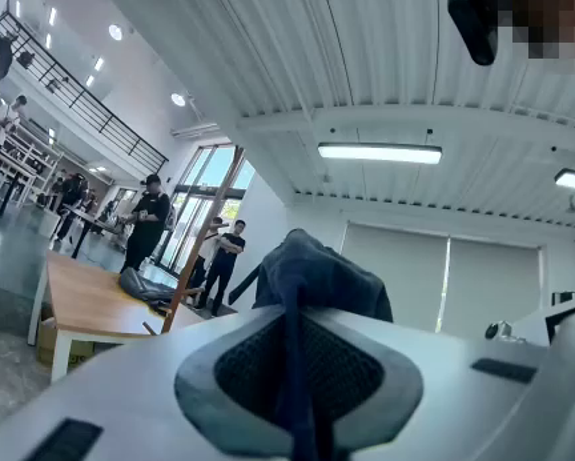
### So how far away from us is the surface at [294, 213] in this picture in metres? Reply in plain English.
Looks like 3.83 meters.

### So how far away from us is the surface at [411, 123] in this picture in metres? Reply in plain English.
Looks like 1.56 meters.

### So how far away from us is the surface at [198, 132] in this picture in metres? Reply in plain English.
Looks like 6.11 meters.

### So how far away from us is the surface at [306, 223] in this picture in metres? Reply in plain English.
Looks like 3.68 meters.

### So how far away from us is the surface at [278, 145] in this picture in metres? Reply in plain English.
Looks like 2.60 meters.

